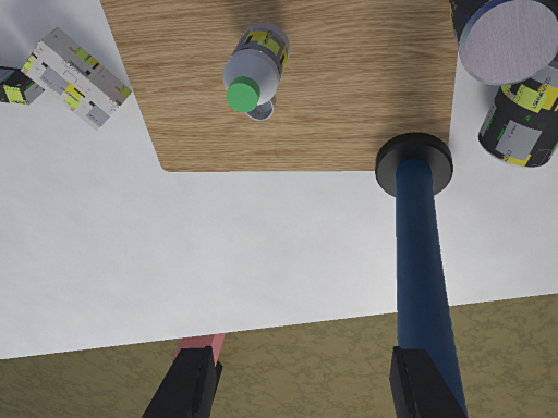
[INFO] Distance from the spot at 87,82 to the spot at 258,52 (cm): 22.0
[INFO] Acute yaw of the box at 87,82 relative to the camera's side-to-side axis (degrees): 45
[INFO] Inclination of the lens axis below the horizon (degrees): 47
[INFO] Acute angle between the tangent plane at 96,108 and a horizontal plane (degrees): 0
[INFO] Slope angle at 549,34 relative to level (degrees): 0
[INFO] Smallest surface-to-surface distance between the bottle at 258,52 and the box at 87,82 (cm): 15.3
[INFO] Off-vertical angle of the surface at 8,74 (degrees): 0
